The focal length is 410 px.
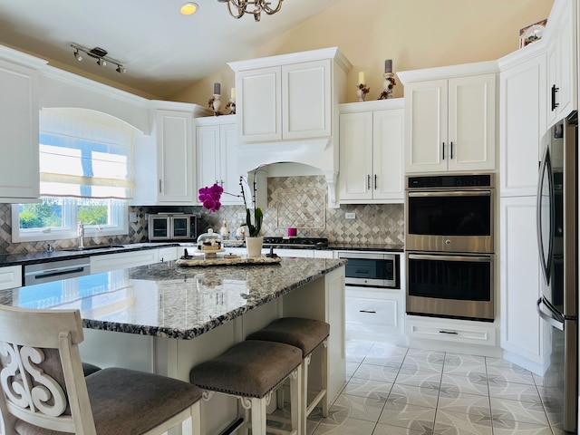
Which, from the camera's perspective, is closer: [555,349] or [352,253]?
[555,349]

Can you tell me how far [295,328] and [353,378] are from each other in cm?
112

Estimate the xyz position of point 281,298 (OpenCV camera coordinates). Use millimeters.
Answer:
(-55, 518, 2641)

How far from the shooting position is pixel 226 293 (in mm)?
1735

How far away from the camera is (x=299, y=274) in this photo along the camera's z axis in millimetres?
2221

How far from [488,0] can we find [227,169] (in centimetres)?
320

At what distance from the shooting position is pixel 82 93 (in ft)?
13.0

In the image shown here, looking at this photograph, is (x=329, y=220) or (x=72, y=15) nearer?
(x=72, y=15)

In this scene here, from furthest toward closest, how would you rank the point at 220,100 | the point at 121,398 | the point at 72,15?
1. the point at 220,100
2. the point at 72,15
3. the point at 121,398

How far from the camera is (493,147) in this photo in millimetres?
3504

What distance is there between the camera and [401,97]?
14.1 ft

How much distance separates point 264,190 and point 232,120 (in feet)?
2.92

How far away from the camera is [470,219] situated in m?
3.53

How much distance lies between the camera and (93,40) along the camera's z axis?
395cm

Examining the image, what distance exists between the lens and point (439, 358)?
11.6 ft

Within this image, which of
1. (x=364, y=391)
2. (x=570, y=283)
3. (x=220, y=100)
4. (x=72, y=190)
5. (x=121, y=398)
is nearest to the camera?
(x=121, y=398)

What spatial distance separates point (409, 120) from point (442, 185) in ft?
2.19

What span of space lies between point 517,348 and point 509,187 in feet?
4.23

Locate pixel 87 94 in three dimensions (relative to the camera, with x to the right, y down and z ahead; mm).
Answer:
(-1971, -1195, 4027)

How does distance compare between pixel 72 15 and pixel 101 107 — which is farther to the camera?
pixel 101 107

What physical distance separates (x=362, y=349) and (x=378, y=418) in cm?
127

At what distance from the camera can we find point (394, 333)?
12.7 feet

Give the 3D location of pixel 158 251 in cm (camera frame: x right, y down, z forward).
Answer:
(-146, 38, 459)
